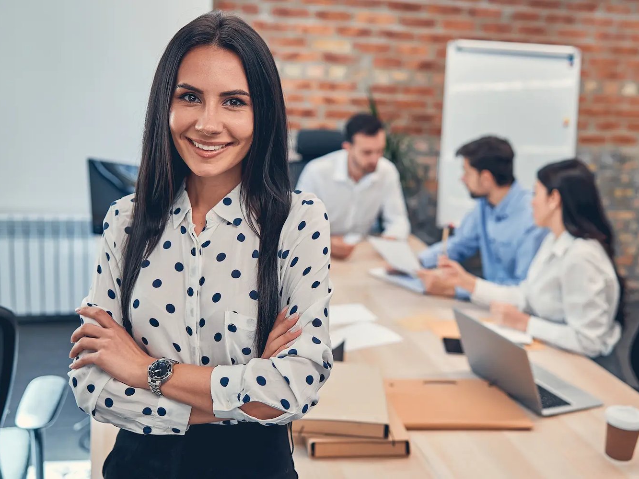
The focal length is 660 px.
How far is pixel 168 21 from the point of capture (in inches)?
156

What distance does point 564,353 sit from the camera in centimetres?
200

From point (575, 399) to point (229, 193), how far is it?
1087 millimetres

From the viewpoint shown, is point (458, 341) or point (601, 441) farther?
point (458, 341)

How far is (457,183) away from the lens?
448 centimetres

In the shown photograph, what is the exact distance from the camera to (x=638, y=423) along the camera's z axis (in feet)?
4.46

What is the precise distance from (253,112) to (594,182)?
1530mm

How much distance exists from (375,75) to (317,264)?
350 cm

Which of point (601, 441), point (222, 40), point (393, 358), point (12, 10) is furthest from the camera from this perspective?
point (12, 10)

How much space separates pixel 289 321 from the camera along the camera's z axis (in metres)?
1.05

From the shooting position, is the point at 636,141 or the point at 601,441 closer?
the point at 601,441

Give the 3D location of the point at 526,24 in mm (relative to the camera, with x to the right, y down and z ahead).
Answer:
(1398, -1455, 4451)

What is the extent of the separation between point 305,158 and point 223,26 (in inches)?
119

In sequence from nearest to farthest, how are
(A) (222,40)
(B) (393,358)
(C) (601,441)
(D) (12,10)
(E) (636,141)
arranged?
(A) (222,40) < (C) (601,441) < (B) (393,358) < (D) (12,10) < (E) (636,141)

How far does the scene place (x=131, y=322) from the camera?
1.09 meters

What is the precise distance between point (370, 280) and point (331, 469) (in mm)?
1500

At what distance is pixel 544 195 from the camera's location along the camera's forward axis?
2.24 metres

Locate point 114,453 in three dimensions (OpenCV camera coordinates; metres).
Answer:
(-0.34, 0.36, 1.10)

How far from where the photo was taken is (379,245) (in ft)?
9.42

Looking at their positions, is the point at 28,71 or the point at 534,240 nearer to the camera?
the point at 534,240

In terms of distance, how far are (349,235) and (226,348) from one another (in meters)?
2.53

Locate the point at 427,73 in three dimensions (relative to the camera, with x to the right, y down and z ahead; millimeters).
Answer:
(728, -1116, 4425)

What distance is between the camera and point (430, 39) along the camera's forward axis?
14.3 ft
